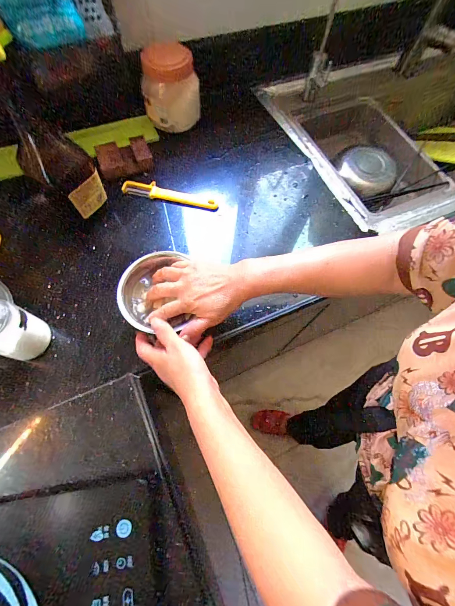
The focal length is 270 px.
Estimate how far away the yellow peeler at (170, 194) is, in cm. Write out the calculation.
Edges: (122, 184), (218, 204)
Real size: about 18.3 cm
Size in pixels = sqrt((218 - 122)^2 + (204 - 184)^2) = 98 px
Depth = focal length * real size / size in pixels = 270 * 18.3 / 98 = 50.4 cm
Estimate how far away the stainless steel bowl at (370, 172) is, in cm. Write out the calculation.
Edges: (337, 171), (397, 171)
Real size: about 13.9 cm
Size in pixels = 397 - 337 = 60 px
Depth = focal length * real size / size in pixels = 270 * 13.9 / 60 = 62.5 cm
